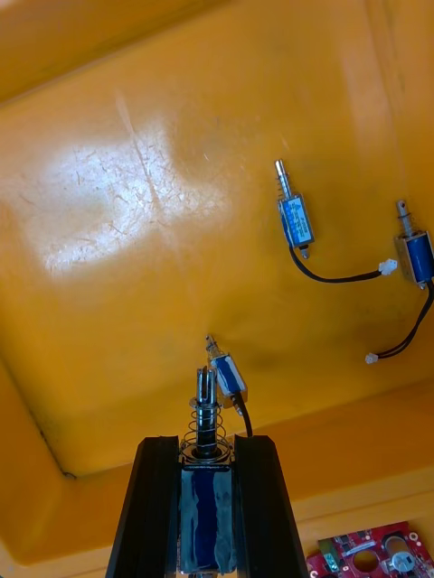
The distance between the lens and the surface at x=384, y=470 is 19.7 cm.
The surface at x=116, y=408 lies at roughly 26.6 cm from the camera.
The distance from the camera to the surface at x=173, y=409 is 26.3 cm.
